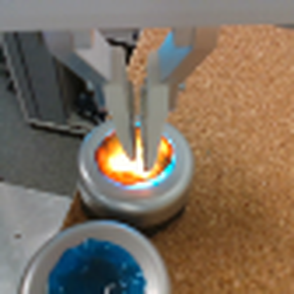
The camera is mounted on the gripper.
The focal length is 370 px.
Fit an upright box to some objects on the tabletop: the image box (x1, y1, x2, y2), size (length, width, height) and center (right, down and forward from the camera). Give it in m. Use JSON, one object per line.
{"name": "silver metal cup", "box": [77, 122, 192, 228], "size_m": [0.065, 0.056, 0.040], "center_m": [-0.007, 0.021, 0.219]}

